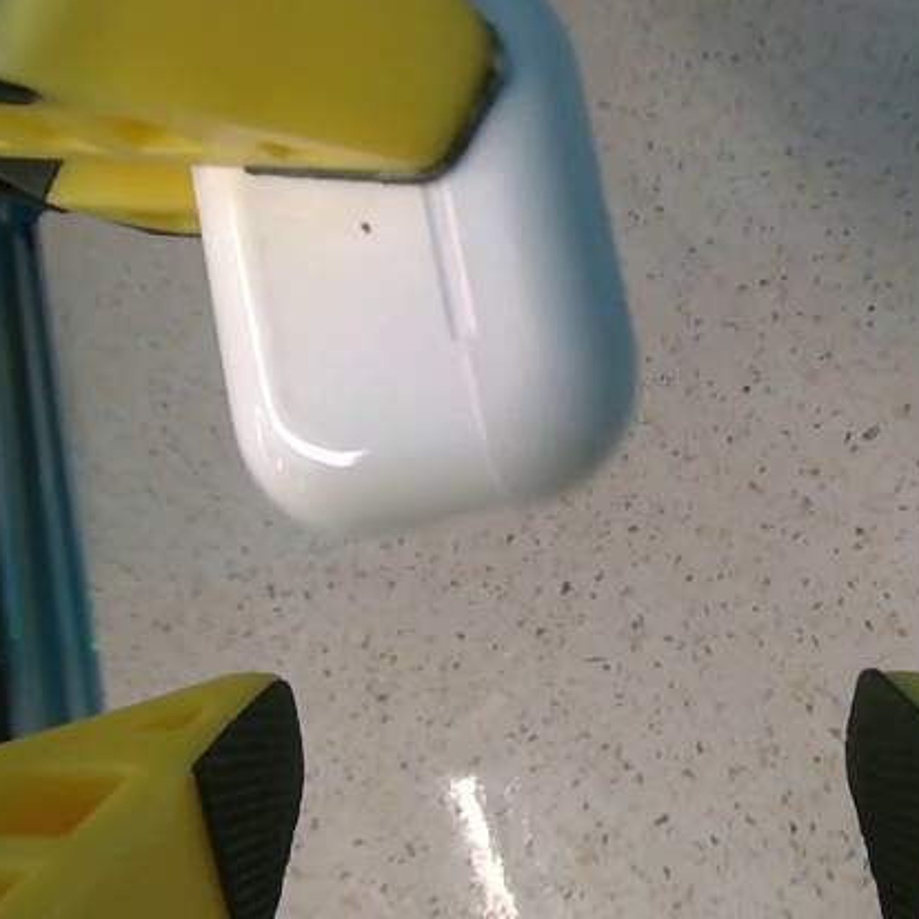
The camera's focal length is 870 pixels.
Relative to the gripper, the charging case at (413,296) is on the left.
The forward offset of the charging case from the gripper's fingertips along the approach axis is 1 cm.
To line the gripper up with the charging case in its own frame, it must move 4 cm up.
